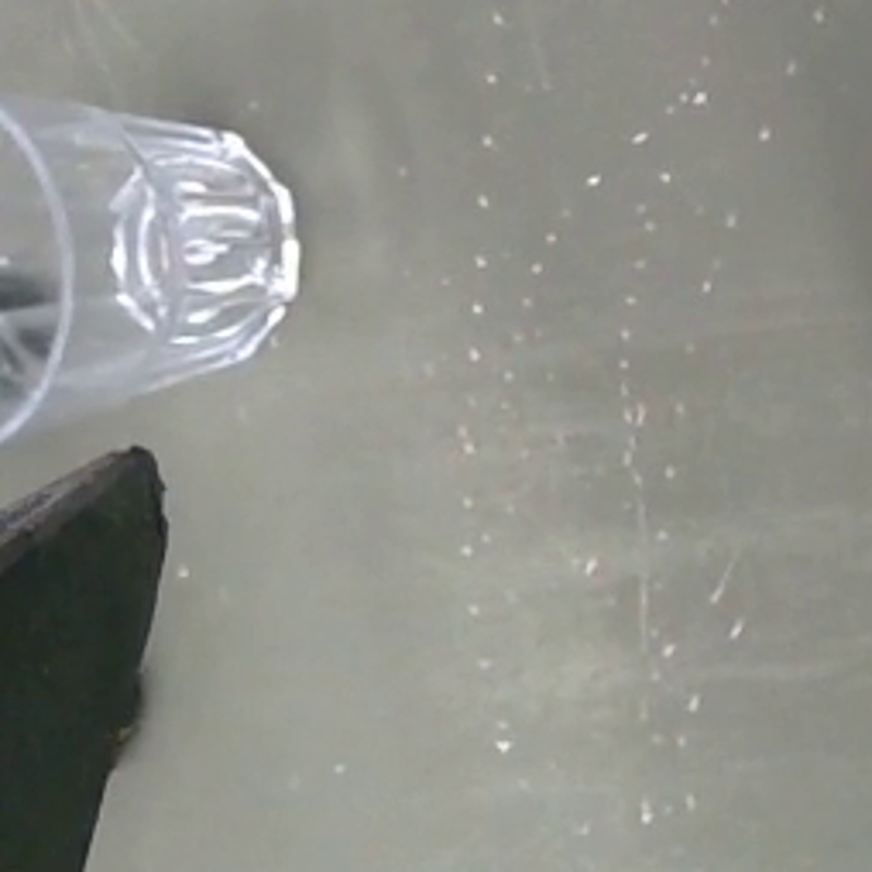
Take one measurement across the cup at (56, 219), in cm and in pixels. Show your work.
Actual size ≈ 7.2 cm
Edge pixels: (56, 101), (56, 420)
Size in the image = 420 − 101 = 319 px
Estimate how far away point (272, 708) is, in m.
0.383
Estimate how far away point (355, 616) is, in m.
0.367
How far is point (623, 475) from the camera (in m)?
0.329
